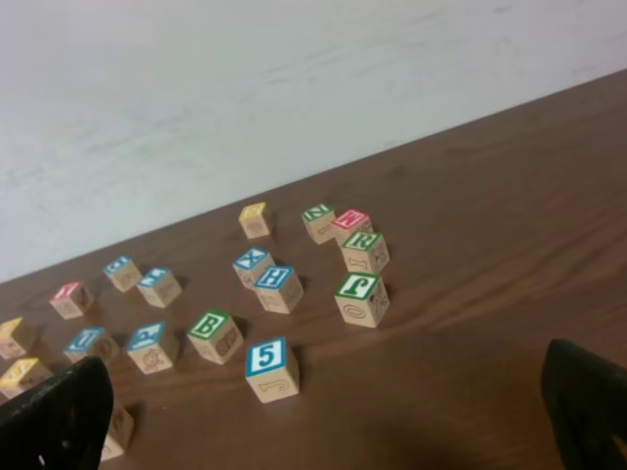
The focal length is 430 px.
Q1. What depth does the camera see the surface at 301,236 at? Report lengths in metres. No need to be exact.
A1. 0.49

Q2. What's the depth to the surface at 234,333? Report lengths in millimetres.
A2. 364

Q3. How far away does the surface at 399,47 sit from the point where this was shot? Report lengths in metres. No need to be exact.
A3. 0.54

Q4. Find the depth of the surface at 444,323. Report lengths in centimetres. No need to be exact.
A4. 32

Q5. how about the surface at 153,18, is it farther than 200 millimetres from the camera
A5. yes

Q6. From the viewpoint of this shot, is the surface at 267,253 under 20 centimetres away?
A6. no

